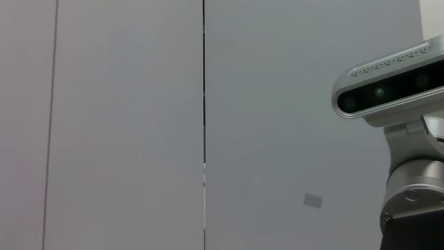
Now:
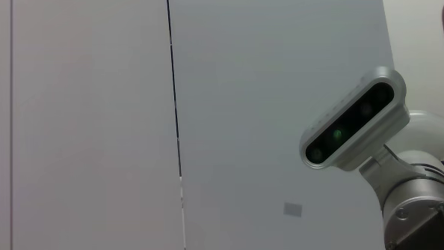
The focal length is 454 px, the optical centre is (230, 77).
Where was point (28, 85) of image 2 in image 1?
[69, 58]
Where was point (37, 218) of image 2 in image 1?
[69, 183]
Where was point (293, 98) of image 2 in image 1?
[320, 91]
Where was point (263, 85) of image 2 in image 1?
[291, 76]
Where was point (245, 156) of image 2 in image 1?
[268, 145]
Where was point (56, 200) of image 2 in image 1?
[87, 169]
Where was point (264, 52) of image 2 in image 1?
[295, 44]
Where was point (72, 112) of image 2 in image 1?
[107, 87]
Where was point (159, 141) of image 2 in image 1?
[186, 122]
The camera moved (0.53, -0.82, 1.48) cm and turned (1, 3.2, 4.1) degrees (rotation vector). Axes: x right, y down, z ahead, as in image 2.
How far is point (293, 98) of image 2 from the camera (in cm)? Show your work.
Match in image 1: (320, 91)
Lens distortion: small
With the camera's turn undone = (320, 91) rotated by (-1, -3.2, -4.1) degrees = (295, 93)
Parallax in y = 93 - 98 = -5 px, too small to triangulate
Estimated depth ≈ 83.8 cm
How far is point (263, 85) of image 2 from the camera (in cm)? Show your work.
Match in image 1: (291, 76)
Lens distortion: small
With the camera's turn undone = (291, 76) rotated by (-1, -3.2, -4.1) degrees = (265, 80)
Parallax in y = 80 - 85 = -5 px, too small to triangulate
Estimated depth ≈ 86.2 cm
